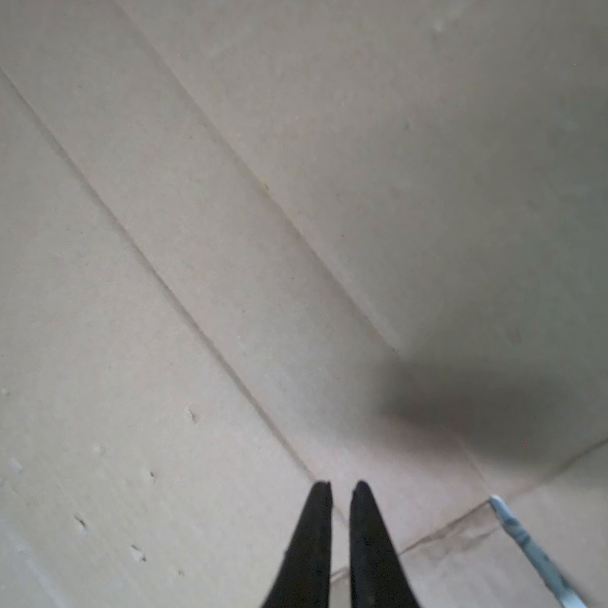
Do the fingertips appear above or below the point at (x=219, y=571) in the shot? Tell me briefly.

The fingertips appear above the point at (x=219, y=571) in the shot.

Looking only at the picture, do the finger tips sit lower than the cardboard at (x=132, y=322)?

Yes.

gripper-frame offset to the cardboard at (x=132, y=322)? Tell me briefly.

To get to the cardboard at (x=132, y=322): 8.2 cm left, 1.7 cm up and 6.2 cm forward.

